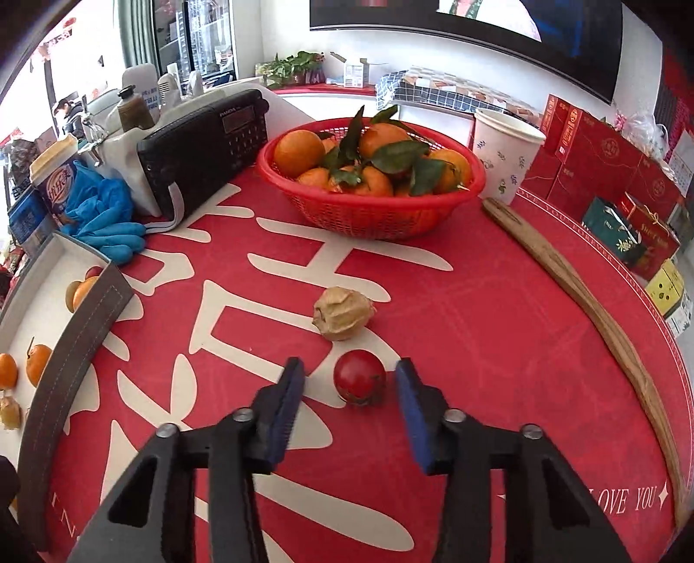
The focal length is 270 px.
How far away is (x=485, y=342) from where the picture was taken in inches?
5.45

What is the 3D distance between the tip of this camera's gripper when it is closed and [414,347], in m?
0.036

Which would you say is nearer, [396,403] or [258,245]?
[396,403]

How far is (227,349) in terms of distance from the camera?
13.5 centimetres

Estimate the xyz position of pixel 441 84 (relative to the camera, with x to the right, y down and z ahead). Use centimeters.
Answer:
(45.4, -104.3, 95.4)

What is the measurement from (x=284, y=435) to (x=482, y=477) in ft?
0.205

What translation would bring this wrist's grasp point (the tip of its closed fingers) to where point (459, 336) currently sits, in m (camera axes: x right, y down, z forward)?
(0.061, -0.014, 0.012)

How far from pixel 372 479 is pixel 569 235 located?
0.291 metres

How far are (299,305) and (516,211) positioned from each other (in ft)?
0.758

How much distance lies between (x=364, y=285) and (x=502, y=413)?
10.9 centimetres

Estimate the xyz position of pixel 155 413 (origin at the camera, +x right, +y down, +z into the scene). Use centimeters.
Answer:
(-10.6, 6.5, 10.8)

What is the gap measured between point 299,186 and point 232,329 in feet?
0.292

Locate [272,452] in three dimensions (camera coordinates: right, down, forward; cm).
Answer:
(-2.2, 4.5, 6.5)

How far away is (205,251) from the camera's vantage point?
18.2 centimetres

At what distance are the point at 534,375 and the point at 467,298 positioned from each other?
65 millimetres

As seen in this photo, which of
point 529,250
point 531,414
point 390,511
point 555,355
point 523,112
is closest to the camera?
point 390,511

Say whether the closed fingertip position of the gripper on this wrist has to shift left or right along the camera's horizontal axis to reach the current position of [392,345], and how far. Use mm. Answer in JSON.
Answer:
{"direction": "right", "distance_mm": 21}

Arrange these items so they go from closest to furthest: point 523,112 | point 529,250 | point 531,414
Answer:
point 531,414, point 529,250, point 523,112

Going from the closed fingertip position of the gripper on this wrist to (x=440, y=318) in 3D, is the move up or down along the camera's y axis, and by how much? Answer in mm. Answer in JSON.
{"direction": "up", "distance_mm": 23}

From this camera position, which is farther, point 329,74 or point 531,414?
point 329,74

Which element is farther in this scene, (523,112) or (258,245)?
(523,112)

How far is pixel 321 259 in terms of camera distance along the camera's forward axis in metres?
0.176

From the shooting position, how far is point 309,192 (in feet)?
0.443

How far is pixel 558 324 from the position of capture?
0.474 feet

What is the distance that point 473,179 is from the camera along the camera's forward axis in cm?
15.7

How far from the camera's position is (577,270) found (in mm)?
178

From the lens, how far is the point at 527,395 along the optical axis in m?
0.117
